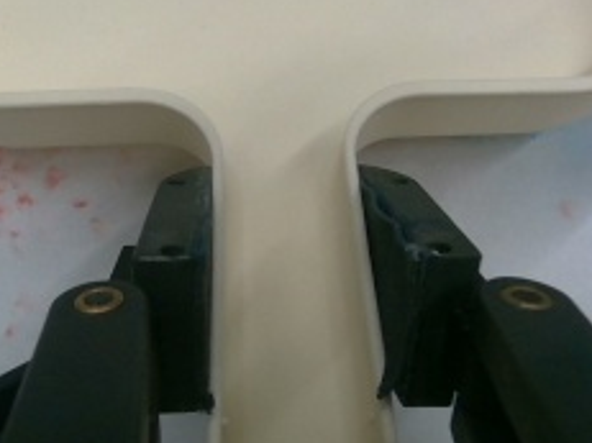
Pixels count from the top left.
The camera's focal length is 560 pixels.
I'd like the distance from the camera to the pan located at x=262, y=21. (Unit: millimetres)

136 mm

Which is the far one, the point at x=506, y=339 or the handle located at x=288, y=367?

the handle located at x=288, y=367

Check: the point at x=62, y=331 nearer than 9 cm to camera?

yes

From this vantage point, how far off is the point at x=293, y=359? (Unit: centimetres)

10.2 cm

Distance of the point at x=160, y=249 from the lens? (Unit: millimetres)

75 mm

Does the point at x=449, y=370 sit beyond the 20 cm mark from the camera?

no

